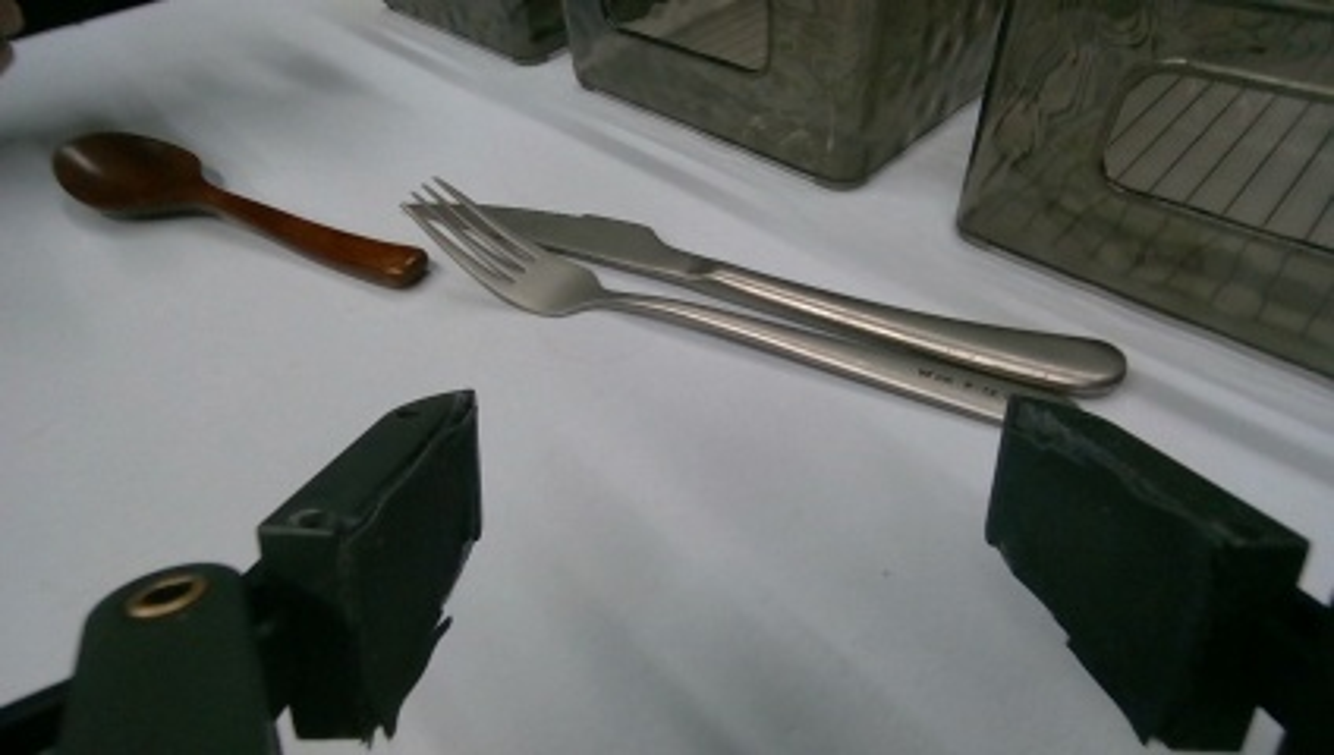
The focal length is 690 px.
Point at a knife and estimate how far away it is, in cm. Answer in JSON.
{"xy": [1049, 360], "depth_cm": 16.6}
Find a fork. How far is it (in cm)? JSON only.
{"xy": [539, 281], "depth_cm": 21.0}
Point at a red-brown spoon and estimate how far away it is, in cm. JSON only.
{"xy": [127, 174], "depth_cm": 25.6}
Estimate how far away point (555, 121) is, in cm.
28.6
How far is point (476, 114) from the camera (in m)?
0.298
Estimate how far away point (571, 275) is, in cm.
20.8
